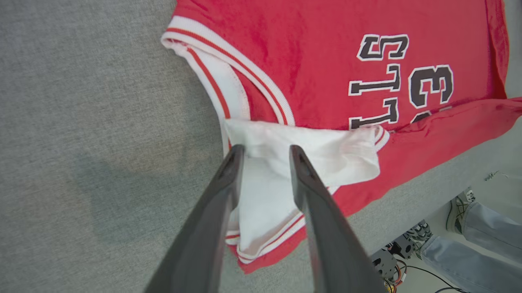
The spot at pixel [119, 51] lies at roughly 4.8 inches from the camera.
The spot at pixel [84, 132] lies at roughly 4.7 inches from the camera.
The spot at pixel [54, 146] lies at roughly 4.6 inches from the camera.
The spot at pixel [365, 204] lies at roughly 7.9 inches from the camera.
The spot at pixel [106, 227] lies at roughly 5.2 inches from the camera.
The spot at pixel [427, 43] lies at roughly 7.9 inches from the camera.
